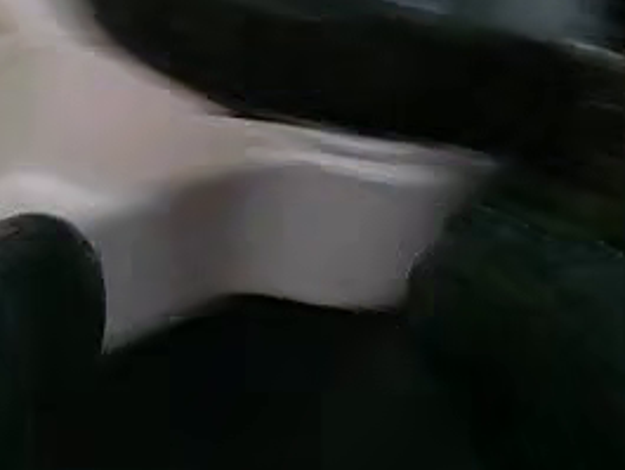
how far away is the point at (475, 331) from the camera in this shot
Roughly 88 millimeters
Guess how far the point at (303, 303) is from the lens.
Roughly 180 millimeters
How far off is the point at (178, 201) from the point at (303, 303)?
Roughly 37 millimeters
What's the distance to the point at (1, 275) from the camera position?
Roughly 83 millimeters
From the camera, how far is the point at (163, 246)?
Roughly 158 millimeters
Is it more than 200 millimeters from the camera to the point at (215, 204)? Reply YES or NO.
NO
